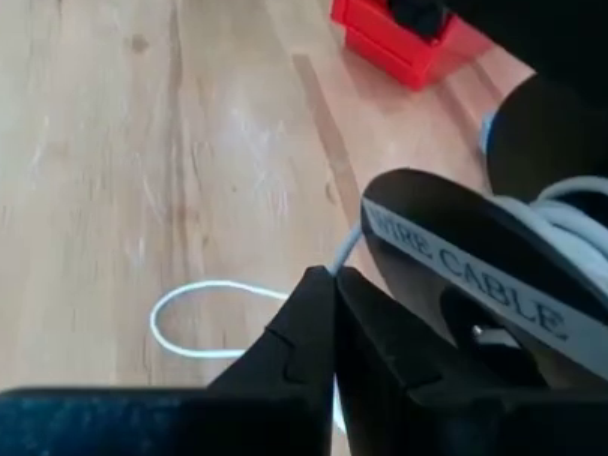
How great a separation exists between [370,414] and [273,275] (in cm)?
18.3

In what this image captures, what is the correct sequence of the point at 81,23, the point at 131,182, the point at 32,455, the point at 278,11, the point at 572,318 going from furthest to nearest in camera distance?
the point at 278,11
the point at 81,23
the point at 131,182
the point at 572,318
the point at 32,455

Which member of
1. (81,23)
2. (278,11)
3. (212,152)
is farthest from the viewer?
(278,11)

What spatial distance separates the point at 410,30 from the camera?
341 mm

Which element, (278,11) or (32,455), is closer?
(32,455)

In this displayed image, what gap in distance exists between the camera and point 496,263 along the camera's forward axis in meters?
0.088

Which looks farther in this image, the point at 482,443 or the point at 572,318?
the point at 572,318

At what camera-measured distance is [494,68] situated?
41.9 cm

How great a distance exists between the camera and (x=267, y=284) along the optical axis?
25.3cm

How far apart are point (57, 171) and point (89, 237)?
0.051m

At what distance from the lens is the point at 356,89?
1.199ft

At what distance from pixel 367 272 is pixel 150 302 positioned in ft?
0.374

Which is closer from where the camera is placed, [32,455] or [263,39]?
[32,455]

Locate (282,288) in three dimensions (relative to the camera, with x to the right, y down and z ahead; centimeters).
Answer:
(-1.1, 3.1, 25.3)

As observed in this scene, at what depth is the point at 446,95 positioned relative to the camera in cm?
38.2

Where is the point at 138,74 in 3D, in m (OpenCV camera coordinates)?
(-0.115, -0.107, 0.331)

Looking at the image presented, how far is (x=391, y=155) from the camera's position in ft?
1.080

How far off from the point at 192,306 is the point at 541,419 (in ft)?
0.706

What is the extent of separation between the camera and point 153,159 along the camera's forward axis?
0.947 ft

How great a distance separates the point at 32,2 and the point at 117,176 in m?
0.193

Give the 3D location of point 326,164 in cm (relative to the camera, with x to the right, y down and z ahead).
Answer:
(1.4, -4.1, 31.3)

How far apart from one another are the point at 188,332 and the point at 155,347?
0.053 feet

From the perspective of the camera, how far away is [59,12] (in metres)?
0.356
